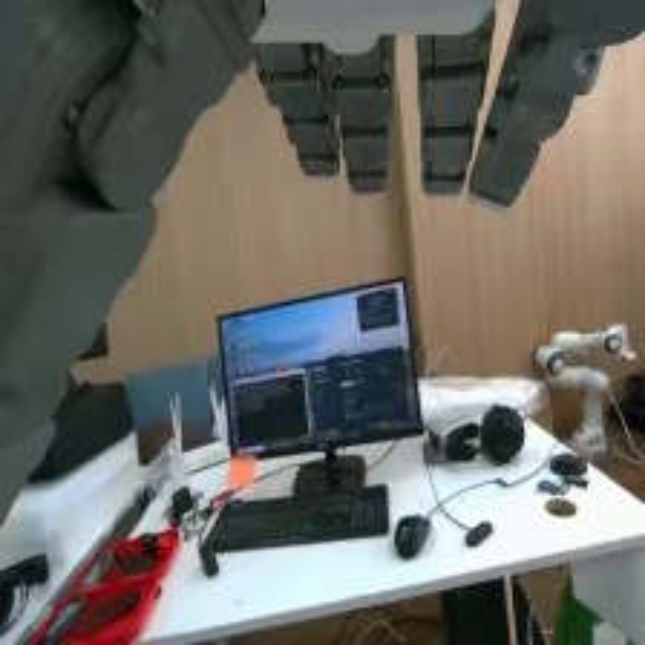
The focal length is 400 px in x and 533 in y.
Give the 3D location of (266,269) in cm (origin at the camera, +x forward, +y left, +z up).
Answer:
(281.8, 42.9, 28.1)

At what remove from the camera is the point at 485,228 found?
2599mm

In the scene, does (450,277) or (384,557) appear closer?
(384,557)

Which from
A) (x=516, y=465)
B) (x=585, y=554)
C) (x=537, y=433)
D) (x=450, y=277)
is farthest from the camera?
(x=450, y=277)

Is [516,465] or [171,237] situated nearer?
[516,465]

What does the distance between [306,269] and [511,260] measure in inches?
54.66

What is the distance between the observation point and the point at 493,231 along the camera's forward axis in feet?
8.54

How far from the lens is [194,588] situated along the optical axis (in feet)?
2.74

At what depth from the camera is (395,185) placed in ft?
9.14

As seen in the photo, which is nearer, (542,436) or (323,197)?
(542,436)

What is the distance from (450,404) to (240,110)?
7.430 ft

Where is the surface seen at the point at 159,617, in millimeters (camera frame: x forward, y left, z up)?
(779, 332, -445)

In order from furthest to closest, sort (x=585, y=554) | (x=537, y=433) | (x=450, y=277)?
(x=450, y=277) → (x=537, y=433) → (x=585, y=554)

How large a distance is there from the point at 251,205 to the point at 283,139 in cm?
41.2

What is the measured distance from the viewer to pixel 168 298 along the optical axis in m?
2.82

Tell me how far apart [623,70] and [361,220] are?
1911mm

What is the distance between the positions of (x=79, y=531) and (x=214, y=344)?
5.965ft

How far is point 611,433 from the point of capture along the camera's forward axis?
9.128ft

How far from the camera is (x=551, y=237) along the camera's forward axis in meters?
2.70

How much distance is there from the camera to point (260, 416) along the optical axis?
113.6 cm

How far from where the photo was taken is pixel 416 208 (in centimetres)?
257.2

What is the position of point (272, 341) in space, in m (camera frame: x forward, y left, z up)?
(1.136, 0.156, -0.043)

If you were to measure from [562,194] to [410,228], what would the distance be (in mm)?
1086
